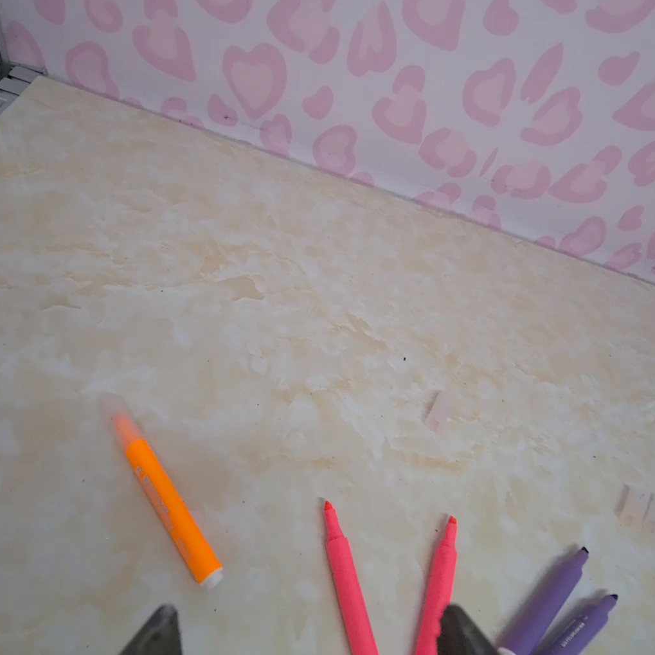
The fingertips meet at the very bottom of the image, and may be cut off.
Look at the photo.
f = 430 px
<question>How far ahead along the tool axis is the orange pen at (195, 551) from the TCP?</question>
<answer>12.5 cm</answer>
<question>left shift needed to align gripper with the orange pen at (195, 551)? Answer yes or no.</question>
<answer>Yes</answer>
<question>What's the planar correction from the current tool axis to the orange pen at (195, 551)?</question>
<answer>6.2 cm left, 10.9 cm down</answer>
